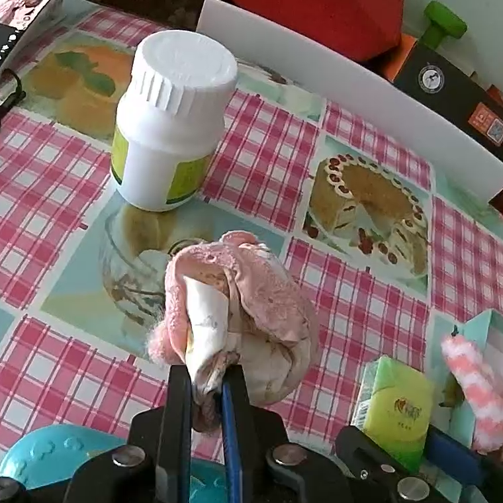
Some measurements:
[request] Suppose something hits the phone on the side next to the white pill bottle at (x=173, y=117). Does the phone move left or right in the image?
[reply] left
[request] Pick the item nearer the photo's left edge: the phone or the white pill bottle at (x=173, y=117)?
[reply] the phone
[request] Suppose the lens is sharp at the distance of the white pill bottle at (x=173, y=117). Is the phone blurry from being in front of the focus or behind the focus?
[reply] behind the focus
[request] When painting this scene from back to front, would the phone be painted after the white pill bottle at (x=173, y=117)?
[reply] no
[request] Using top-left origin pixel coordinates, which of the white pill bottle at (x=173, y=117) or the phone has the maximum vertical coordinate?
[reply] the white pill bottle
